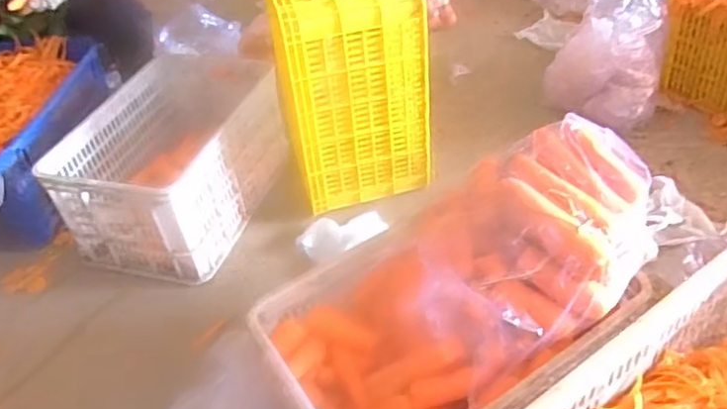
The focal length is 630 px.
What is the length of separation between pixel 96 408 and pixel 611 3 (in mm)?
1500

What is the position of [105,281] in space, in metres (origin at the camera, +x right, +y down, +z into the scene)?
(-0.577, 0.169, 1.419)

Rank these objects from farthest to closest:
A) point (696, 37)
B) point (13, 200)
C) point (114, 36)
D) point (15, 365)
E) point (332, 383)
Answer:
point (114, 36)
point (696, 37)
point (13, 200)
point (15, 365)
point (332, 383)

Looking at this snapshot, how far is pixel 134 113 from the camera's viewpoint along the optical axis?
5.233ft

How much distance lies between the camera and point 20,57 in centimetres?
173.4

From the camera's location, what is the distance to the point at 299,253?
1.477 meters

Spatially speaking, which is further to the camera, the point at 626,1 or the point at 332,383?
the point at 626,1

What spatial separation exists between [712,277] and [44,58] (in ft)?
5.547

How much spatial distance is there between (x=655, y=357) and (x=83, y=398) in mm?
1011

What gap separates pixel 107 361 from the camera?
4.203 ft

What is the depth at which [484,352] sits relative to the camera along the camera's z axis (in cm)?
83.1

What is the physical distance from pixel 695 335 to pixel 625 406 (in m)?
0.215

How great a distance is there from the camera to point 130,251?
1412 mm

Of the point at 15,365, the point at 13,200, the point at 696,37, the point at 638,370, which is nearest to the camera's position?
the point at 638,370

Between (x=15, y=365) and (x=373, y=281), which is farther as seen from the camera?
(x=15, y=365)

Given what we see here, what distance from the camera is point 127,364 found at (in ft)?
4.226

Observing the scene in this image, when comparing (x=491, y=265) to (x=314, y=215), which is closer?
(x=491, y=265)

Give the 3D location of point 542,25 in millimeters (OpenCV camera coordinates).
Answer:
(604, -608, 2102)

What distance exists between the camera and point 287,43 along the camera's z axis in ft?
4.039

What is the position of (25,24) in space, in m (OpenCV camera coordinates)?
(-0.960, -0.513, 1.765)

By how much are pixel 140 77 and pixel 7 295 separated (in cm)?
63.3

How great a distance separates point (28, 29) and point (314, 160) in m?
0.986

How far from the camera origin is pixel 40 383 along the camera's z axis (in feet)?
4.087
